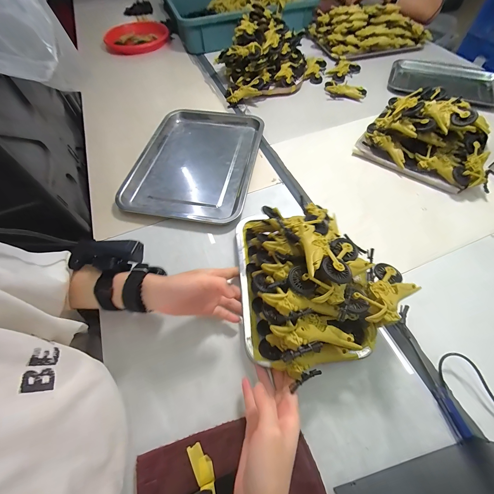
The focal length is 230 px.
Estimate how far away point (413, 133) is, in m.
0.43
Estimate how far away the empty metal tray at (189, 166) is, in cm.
52.5
